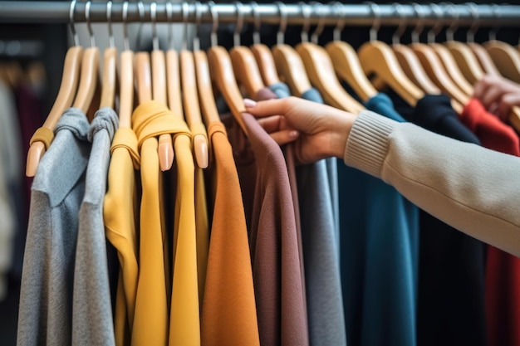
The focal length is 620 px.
Question: Give me the direct distance from the ribbed knit cuff @ (369, 143) to the metal hanger hook @ (496, 26). Report lengths in centimeters.
Answer: ~58 cm

Question: What's the end-to-end length of the ribbed knit cuff in centimeters?
Answer: ~8 cm

Question: How long do you think the metal hanger hook @ (496, 26) is in centimeters?
Answer: ~7 cm

Question: Which one is farther, camera-wise: the ribbed knit cuff or the metal hanger hook @ (496, 26)?
Answer: the metal hanger hook

Question: distance camera the wooden hanger @ (57, 104)
Report lengths in centimeters.
Answer: ~87 cm

